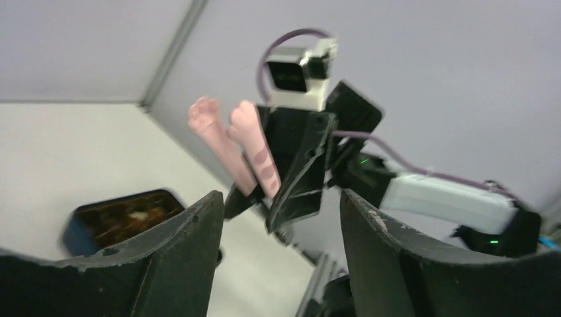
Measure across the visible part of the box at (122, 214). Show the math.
True size ≈ 18.8 cm
Opposite edges: (61, 240), (172, 194)
Apparent size = sqrt((172 - 61)^2 + (240 - 194)^2) = 120 px
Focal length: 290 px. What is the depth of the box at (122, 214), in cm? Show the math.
Depth = focal length * true size / apparent size = 290 * 18.8 / 120 = 45.4 cm
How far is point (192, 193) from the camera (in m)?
0.69
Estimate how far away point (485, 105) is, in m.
0.65
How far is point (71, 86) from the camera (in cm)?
67.6
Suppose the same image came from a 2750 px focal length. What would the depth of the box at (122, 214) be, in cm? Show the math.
Depth = focal length * true size / apparent size = 2750 * 18.8 / 120 = 430.8 cm
